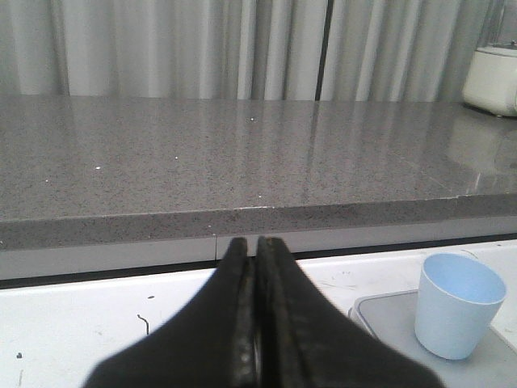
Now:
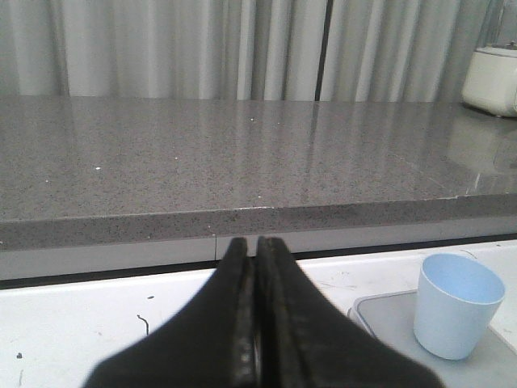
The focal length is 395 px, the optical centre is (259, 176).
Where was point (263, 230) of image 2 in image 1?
[264, 230]
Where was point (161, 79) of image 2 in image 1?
[161, 79]
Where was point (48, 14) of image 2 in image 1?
[49, 13]
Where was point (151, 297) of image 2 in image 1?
[151, 296]
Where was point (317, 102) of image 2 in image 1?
[317, 101]
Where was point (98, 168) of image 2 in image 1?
[98, 168]
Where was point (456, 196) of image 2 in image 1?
[456, 196]
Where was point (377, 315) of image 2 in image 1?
[378, 315]
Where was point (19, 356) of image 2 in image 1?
[19, 356]
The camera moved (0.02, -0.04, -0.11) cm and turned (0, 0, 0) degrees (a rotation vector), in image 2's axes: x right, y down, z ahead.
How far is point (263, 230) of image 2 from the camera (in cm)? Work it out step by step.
Match in image 1: (264, 230)
Lens distortion: small
With the camera's turn undone = (264, 230) rotated by (0, 0, 0) degrees = (264, 230)
Disparity in x = 264 - 263 = 1 px, too small to triangulate
Estimated depth ~ 56.1 cm
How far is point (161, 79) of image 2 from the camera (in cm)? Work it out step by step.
Match in image 1: (161, 79)
Lens distortion: small
With the camera's turn undone = (161, 79) rotated by (0, 0, 0) degrees = (161, 79)
Disparity in x = 161 - 161 = 0 px, too small to triangulate
Estimated depth ~ 109.4 cm
